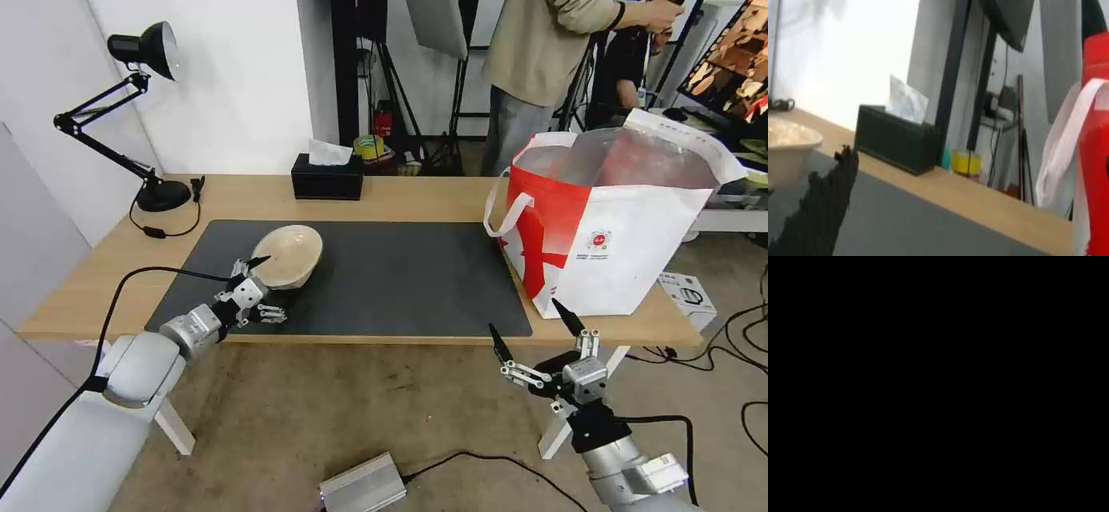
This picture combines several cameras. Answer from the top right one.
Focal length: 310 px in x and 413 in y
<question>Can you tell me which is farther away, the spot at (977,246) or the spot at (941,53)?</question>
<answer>the spot at (941,53)</answer>
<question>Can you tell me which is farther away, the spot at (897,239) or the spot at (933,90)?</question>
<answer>the spot at (933,90)</answer>
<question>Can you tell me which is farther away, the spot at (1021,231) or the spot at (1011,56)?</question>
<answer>the spot at (1011,56)</answer>
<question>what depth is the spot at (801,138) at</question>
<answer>0.584 meters</answer>
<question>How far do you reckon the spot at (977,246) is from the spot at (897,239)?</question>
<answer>0.147 meters</answer>
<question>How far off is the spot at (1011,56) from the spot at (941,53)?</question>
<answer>1.988 meters</answer>
